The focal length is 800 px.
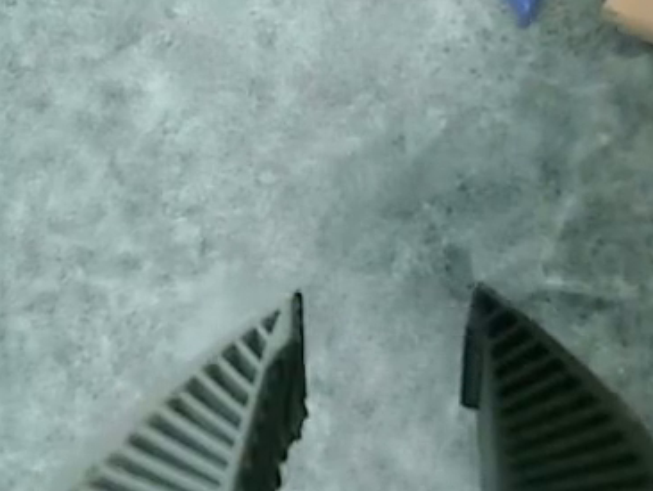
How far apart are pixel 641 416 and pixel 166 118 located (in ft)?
0.346

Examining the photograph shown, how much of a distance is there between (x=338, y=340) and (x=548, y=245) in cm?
4.3

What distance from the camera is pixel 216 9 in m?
0.157

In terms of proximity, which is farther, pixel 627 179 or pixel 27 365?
pixel 27 365

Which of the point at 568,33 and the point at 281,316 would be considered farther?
the point at 568,33

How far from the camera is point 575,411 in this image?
0.327ft

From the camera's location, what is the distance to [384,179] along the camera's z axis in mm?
152

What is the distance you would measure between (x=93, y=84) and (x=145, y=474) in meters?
0.094

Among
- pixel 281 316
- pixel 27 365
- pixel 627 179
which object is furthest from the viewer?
pixel 27 365

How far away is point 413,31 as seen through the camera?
0.494 feet

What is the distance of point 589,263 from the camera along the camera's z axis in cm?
14.5

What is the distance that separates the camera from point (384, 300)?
0.499 ft

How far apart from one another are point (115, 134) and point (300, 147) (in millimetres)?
37

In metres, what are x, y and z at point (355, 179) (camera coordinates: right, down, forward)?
(0.006, -0.013, 0.153)

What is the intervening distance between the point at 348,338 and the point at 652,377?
56mm

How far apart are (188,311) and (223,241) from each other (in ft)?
0.050

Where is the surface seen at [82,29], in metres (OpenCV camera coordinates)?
(-0.048, -0.042, 0.161)

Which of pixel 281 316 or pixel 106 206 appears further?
pixel 106 206

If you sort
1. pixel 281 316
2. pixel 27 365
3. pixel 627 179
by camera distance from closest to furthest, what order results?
pixel 281 316 < pixel 627 179 < pixel 27 365

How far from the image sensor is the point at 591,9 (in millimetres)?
145

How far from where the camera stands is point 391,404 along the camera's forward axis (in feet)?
0.499

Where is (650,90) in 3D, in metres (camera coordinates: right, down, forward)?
(0.059, -0.028, 0.143)

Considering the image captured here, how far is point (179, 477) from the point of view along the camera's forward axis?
0.091 metres
